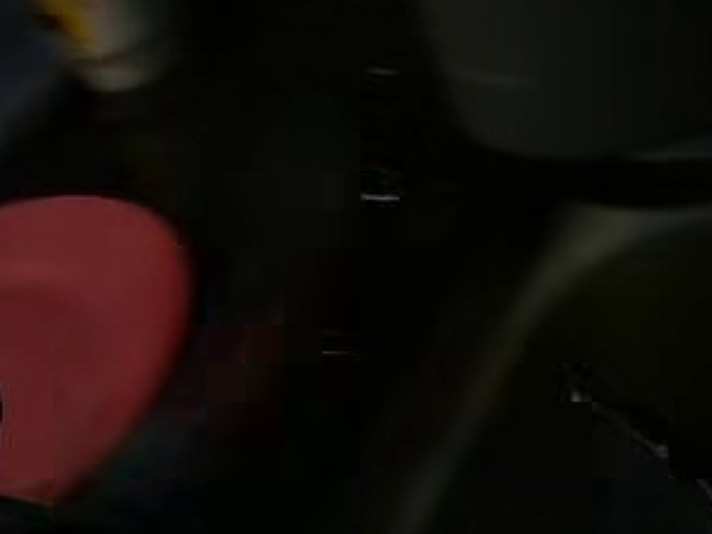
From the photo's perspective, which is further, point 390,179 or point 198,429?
point 390,179

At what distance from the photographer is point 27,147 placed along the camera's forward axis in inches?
20.09

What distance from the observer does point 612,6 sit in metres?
0.30

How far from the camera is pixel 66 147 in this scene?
490 mm

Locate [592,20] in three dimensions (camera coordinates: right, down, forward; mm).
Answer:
(69, -74, 303)

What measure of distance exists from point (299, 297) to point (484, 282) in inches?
2.43

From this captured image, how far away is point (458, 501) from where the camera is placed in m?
0.29

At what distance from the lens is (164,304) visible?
0.31 m

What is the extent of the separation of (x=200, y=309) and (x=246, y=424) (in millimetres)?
65

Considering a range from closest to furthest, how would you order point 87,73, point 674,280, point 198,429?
point 198,429, point 674,280, point 87,73

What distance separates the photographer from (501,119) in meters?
0.34

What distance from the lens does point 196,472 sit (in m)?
0.27

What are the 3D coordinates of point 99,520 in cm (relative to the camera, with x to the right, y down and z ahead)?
(-7.0, 6.9, 25.7)

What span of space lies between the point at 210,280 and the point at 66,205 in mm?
84

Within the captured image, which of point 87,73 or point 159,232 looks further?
point 87,73

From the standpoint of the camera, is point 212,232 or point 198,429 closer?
point 198,429

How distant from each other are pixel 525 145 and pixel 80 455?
177mm

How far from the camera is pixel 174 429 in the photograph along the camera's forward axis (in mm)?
282

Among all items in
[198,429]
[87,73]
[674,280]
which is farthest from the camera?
[87,73]

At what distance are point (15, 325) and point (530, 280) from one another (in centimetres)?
19.3

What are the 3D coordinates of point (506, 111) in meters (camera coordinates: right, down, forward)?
(0.048, -0.052, 0.333)

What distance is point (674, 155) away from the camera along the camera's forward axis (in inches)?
14.15

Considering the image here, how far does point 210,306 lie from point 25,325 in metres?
0.08
